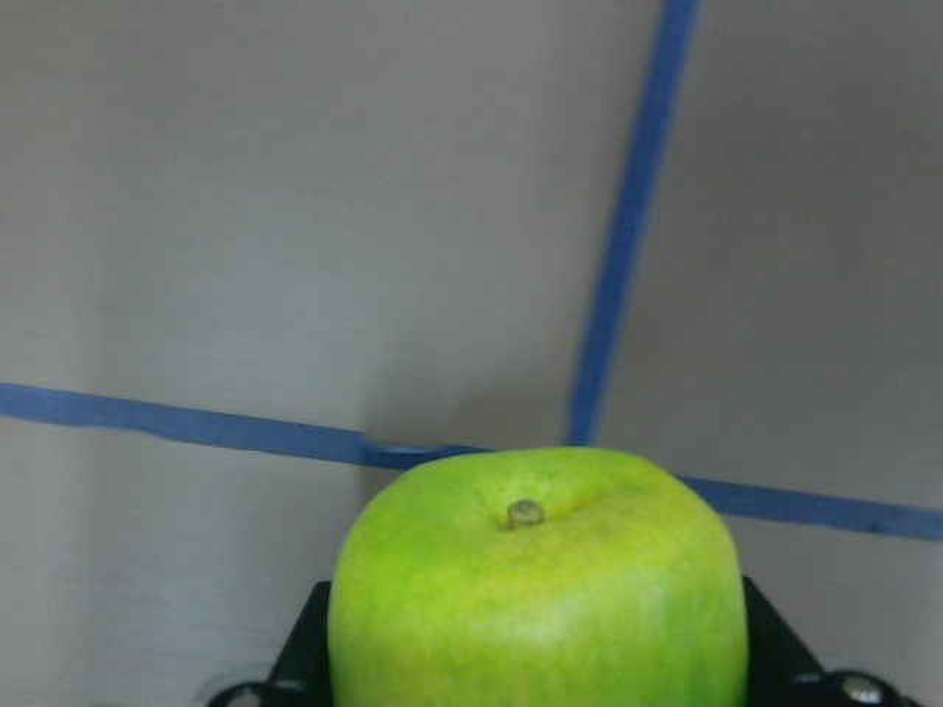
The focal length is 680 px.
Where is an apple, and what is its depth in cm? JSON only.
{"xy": [528, 578], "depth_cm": 12.9}
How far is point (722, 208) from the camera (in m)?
0.19
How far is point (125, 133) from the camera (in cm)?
18.2
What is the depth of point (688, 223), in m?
0.19
